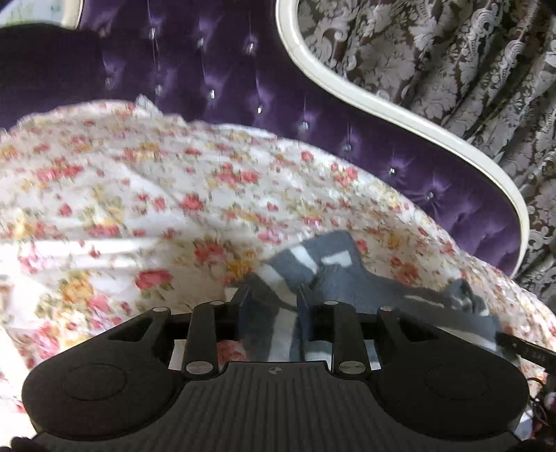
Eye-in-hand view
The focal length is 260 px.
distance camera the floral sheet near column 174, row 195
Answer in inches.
9.2 in.

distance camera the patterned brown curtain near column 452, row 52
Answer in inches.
12.6 in.

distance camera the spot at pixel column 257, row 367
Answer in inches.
2.4 in.

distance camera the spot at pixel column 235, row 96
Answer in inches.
17.2 in.

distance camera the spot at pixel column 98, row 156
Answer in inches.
9.1 in.

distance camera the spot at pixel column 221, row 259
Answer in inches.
7.7 in.

